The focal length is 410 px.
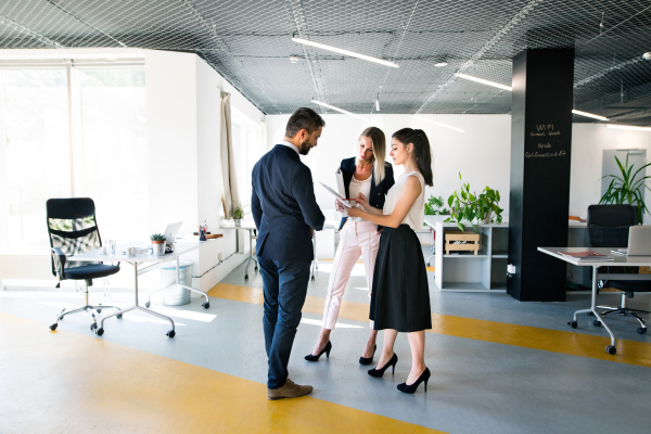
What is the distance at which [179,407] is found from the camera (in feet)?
8.11

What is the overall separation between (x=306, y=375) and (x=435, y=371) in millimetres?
945

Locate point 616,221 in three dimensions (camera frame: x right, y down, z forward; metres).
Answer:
(3.06, 0.05, 4.29)

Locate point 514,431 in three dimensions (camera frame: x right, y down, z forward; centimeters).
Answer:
(103, 117, 222)

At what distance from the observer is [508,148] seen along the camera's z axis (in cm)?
996

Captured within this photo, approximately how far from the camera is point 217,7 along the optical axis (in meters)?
4.06

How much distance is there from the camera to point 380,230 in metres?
3.03

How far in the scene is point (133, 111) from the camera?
17.7 ft

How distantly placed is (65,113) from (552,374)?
6.16 metres

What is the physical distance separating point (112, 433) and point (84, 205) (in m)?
2.84

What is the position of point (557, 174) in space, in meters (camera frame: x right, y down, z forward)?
(2.78, -0.51, 4.90)

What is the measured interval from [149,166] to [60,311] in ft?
6.18

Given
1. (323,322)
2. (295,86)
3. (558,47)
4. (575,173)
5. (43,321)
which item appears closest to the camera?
(323,322)

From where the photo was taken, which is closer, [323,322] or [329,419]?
[329,419]

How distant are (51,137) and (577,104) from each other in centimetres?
1008

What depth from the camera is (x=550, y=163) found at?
16.1ft

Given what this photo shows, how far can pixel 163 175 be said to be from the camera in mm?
5031

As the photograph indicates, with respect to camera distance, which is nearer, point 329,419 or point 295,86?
point 329,419

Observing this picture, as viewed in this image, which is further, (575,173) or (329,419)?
(575,173)

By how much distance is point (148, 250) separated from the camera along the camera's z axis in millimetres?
3756

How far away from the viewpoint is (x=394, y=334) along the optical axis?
2791 mm

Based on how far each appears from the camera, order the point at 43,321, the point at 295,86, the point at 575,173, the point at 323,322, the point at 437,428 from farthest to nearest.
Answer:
the point at 575,173
the point at 295,86
the point at 43,321
the point at 323,322
the point at 437,428

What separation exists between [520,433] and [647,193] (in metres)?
11.8
